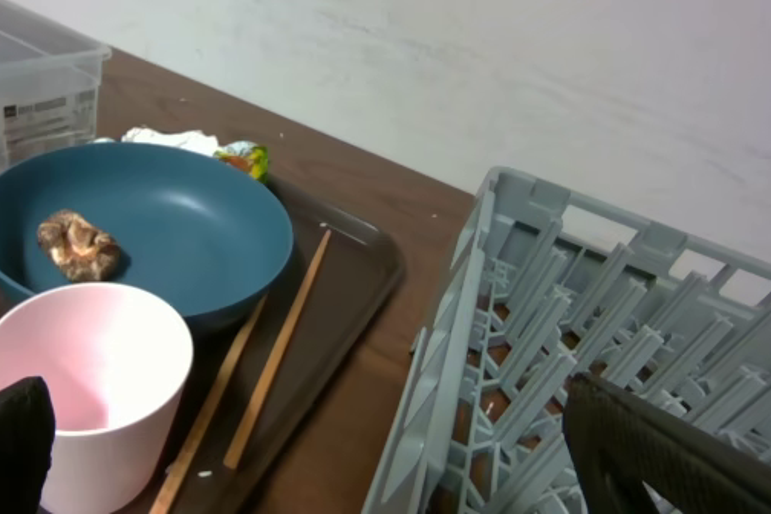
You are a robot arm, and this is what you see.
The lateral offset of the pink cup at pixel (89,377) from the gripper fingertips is 107 millimeters left.
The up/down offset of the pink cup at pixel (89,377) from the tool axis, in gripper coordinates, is 89 millimeters down.
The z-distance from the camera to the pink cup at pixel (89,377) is 237 millimeters.
